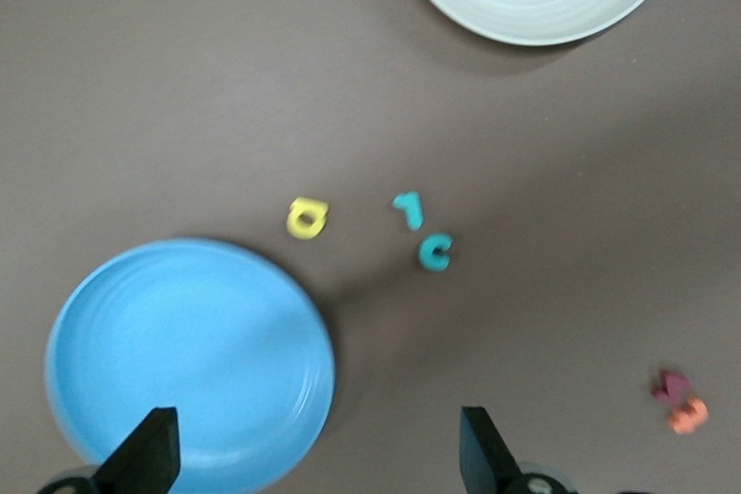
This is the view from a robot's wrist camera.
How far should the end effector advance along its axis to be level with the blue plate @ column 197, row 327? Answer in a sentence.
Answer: The forward offset of the blue plate from the gripper's fingertips along the gripper's pointing direction is 0.180 m.
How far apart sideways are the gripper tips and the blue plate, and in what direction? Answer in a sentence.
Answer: The off-center distance of the blue plate from the gripper centerline is 0.101 m left.
